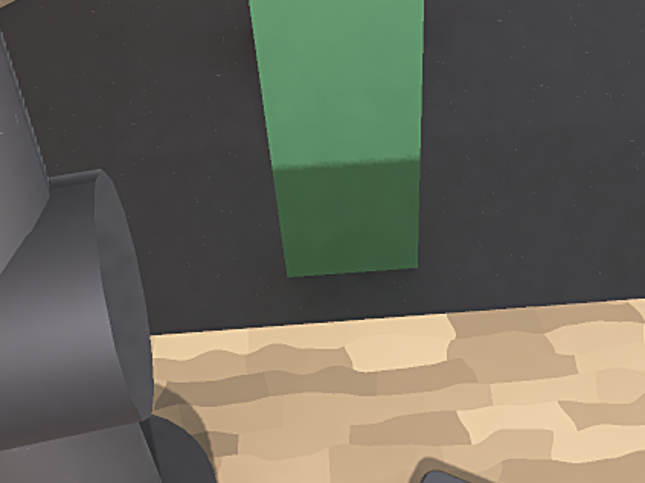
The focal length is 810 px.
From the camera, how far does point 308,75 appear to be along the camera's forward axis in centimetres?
145.3

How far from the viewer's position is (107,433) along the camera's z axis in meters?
0.350

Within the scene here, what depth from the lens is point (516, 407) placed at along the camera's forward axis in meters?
0.495

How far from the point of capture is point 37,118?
233.2 cm

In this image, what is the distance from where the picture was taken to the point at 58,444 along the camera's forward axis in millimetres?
326

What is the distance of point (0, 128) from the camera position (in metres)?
0.265
